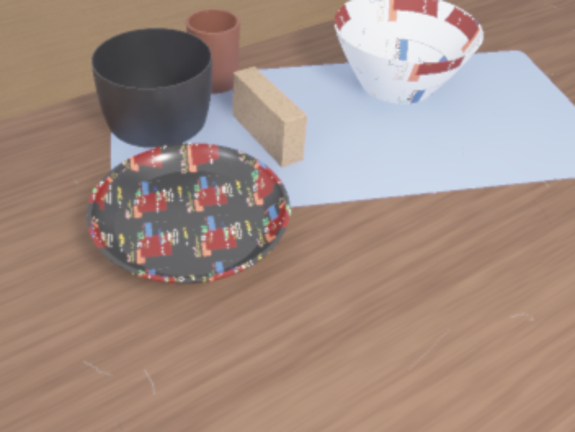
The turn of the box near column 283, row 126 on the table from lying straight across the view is 58°.
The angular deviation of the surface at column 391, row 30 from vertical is 29°.
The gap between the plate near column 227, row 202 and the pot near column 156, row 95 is 20 mm.
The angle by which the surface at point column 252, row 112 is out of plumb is 0°.
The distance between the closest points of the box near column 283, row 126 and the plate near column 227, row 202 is 25 mm.
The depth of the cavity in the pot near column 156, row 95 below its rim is 67 mm.
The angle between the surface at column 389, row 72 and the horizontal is 65°.
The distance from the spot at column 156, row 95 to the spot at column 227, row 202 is 111 mm.
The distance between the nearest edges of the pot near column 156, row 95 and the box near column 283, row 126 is 20 mm.
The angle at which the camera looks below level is 44°.
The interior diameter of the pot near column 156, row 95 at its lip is 107 mm.
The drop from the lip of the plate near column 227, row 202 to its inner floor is 16 mm.
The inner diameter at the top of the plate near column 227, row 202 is 153 mm.
